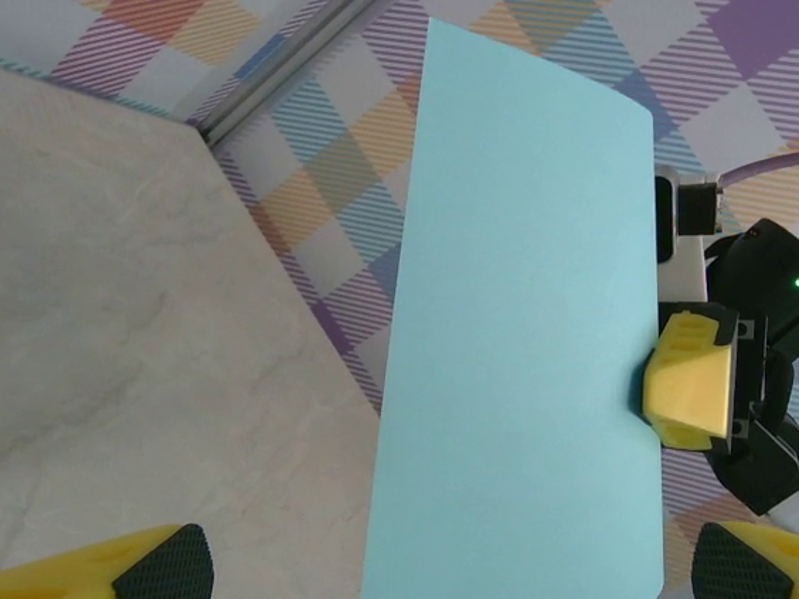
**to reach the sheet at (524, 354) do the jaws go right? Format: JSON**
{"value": true}

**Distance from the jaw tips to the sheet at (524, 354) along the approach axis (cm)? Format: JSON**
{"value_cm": 8.7}

